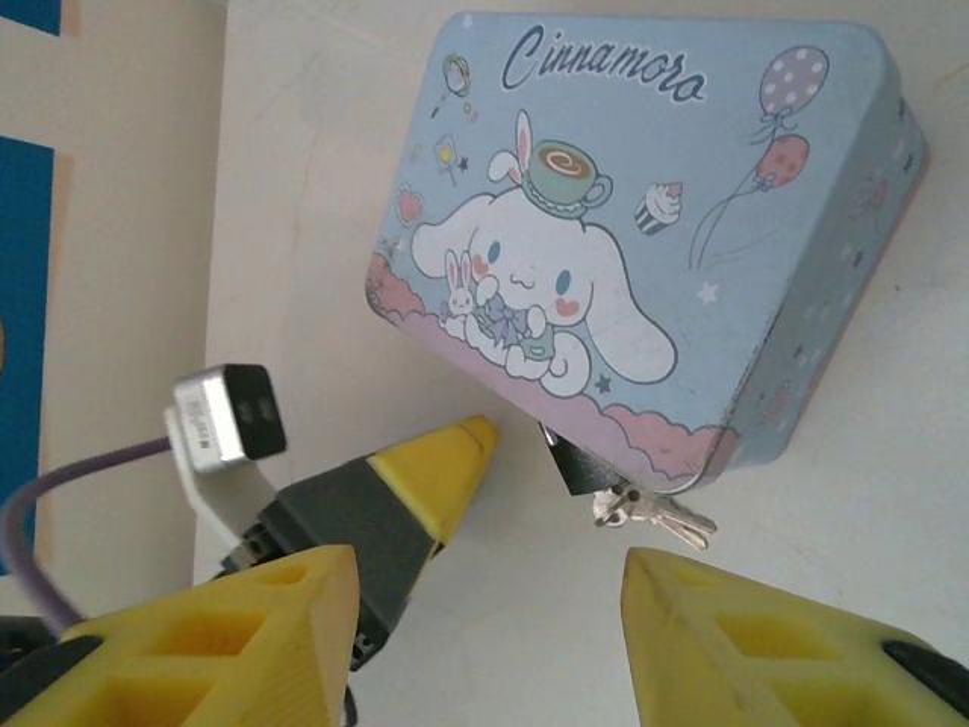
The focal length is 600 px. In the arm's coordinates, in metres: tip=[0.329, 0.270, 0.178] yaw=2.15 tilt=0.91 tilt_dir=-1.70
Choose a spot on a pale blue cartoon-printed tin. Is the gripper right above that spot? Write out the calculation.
Pale blue cartoon-printed tin: pixel (644, 211)
Where the gripper would land: (808, 485)
Error right in the picture ~ -0.021 m
Error up in the picture ~ 0.085 m
Picture right, in the arm's axes = (cos(yaw), sin(yaw)) = (cos(2.15), sin(2.15)) = (-0.547, 0.837)
Picture up, in the arm's axes = (-sin(yaw), cos(yaw)) = (-0.837, -0.547)
Move = error right * picture right + error up * picture up = -0.021 * (-0.547, 0.837) + 0.085 * (-0.837, -0.547) = (-0.060, -0.064) m
Target = tip + move = (0.329, 0.270) + (-0.060, -0.064) = (0.269, 0.206) m
Distance to move = sqrt((-0.060)**2 + (-0.064)**2) = 0.088 m
Lined up (within 0.02 m)? 0.088 >= 0.02, so no
